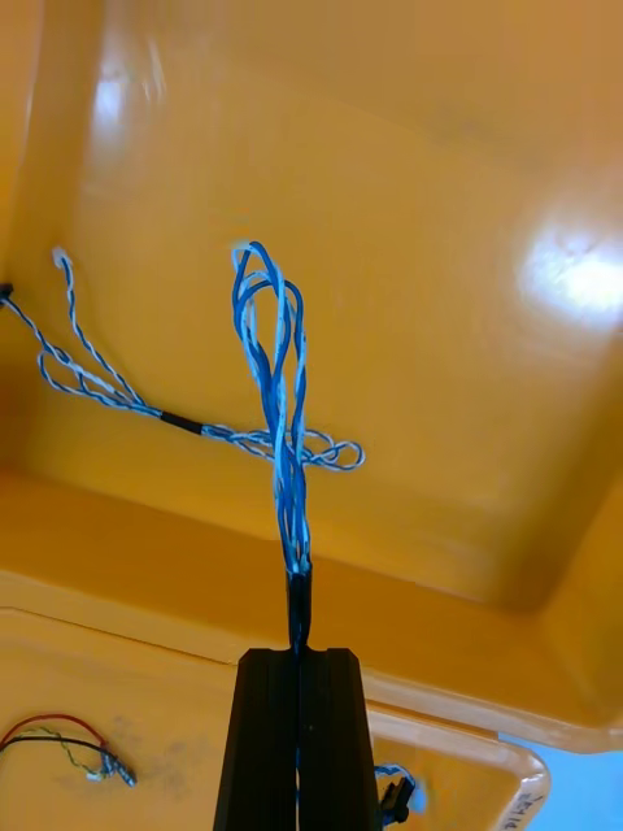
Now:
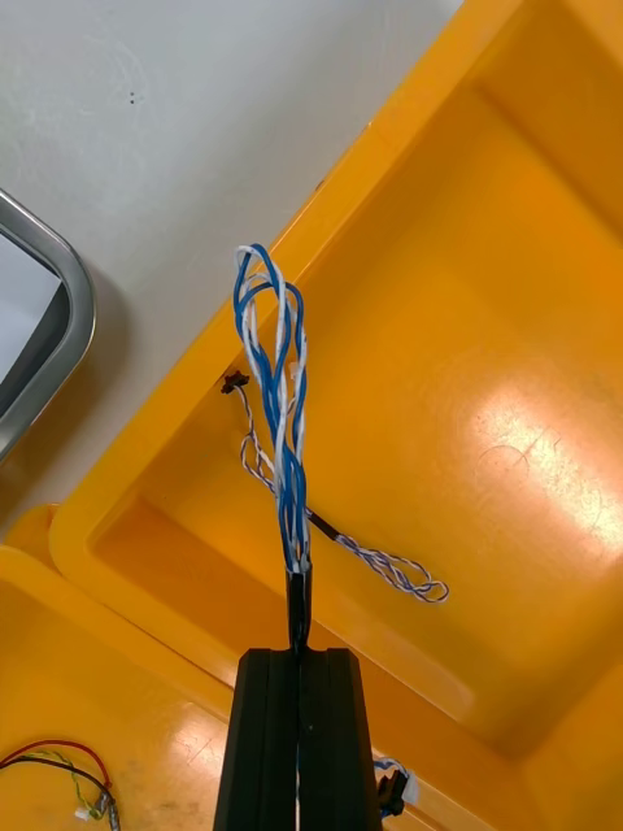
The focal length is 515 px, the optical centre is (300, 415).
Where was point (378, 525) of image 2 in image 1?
[242, 400]
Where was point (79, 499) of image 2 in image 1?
out of view
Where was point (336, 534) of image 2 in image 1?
[201, 426]
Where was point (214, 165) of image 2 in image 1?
out of view
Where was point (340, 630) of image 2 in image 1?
[259, 531]
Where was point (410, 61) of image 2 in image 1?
out of view
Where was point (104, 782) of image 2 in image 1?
[99, 743]
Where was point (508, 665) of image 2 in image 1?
[477, 511]
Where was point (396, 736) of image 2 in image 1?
[330, 630]
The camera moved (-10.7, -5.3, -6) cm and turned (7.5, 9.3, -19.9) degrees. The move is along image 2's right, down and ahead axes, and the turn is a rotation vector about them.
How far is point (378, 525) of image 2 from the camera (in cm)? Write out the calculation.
Same point in image 1: (242, 400)
Lens distortion: small
Without the rotation = (242, 400) rotated by (-7.5, -9.3, 19.9) degrees = (154, 433)
Parallax in x = 154 − 378 = -224 px
Pixels from centre = 154 − 300 = -146 px
Depth = (focal length × move right − pixels from centre × move ahead) / parallax = (515 × (-10.7) − (-146) × (-6)) / (-224) = (-5510.5 − 876) / (-224) = -6386.5 / (-224) = 28.5 cm
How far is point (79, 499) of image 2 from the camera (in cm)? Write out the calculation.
Same point in image 1: out of view, so can't triangulate
Estimated depth ≈ 20.4 cm
